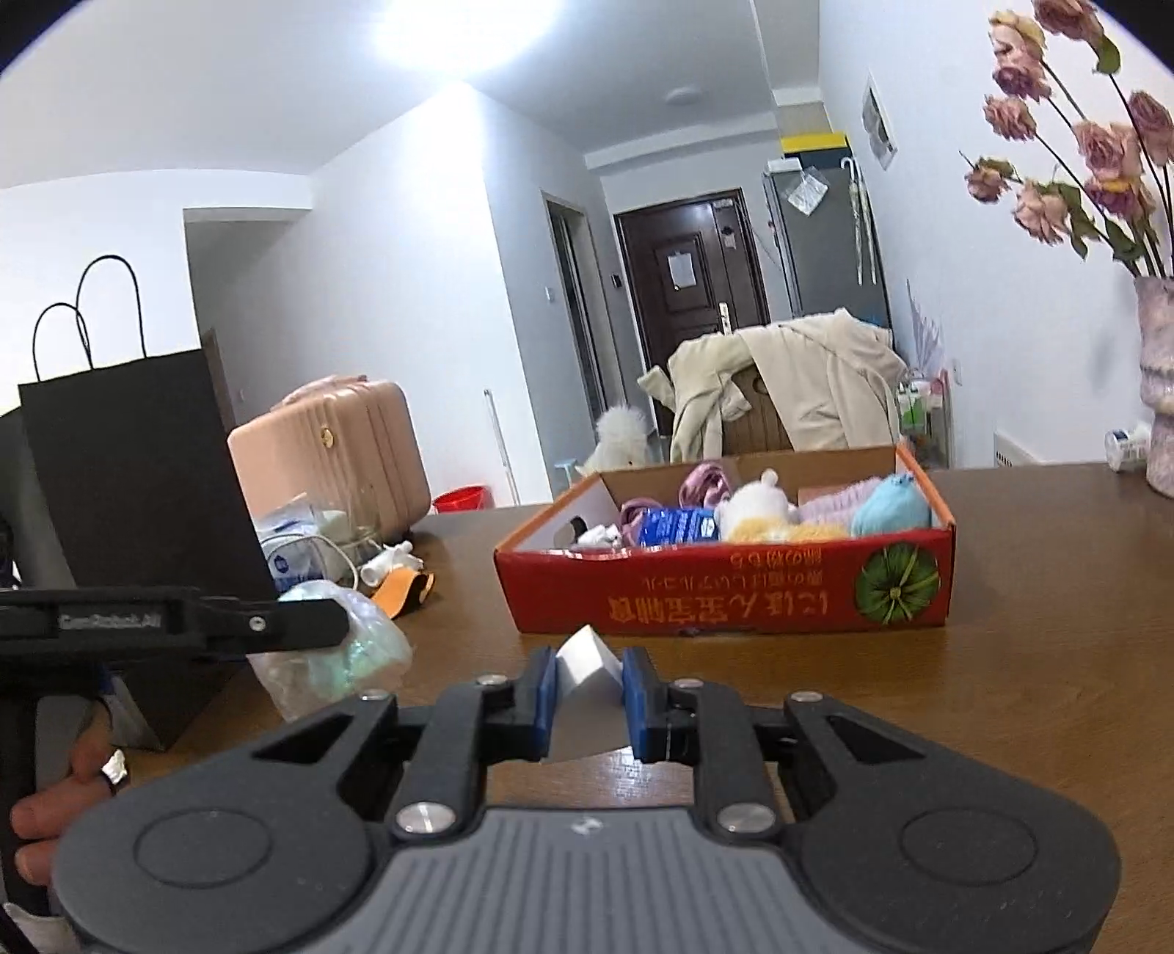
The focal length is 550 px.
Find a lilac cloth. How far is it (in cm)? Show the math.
Position in the image: (706, 488)
Opposite edges: (680, 503), (725, 475)
Size in pixels = sqrt((725 - 680)^2 + (503 - 475)^2) = 53 px
Actual size: about 5.1 cm
Depth = focal length * actual size / size in pixels = 550 * 5.1 / 53 = 52.9 cm
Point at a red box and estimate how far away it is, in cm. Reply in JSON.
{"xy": [703, 588], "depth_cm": 35.3}
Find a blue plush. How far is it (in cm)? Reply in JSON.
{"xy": [894, 508], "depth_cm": 31.5}
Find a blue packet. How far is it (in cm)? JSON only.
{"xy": [690, 525], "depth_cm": 47.6}
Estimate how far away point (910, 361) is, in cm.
215.1
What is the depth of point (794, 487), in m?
0.52
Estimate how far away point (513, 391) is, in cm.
290.8
